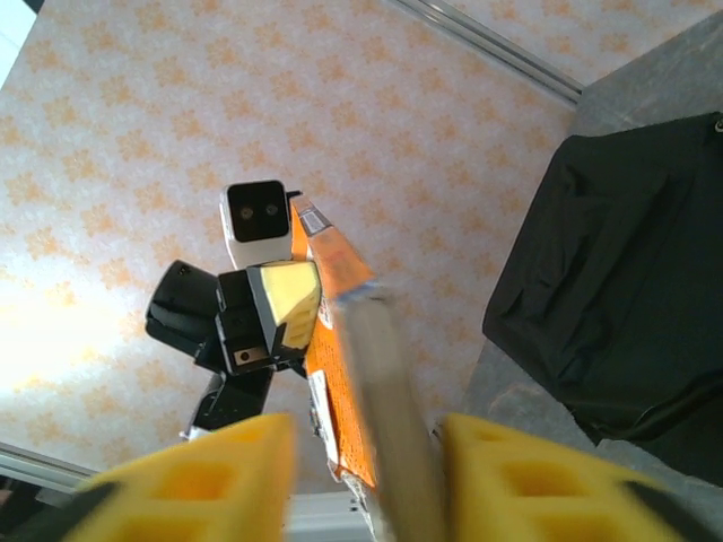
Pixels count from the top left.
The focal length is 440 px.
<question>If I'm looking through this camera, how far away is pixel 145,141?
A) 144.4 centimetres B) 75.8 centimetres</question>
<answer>B</answer>
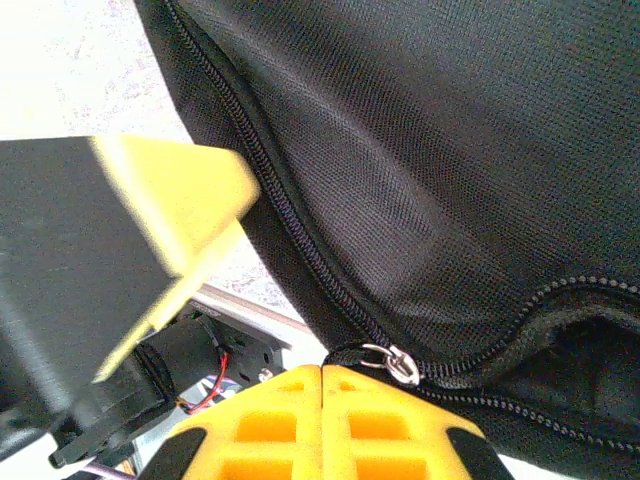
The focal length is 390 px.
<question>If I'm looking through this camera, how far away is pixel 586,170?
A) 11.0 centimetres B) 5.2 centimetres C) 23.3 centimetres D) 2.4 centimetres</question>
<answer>A</answer>
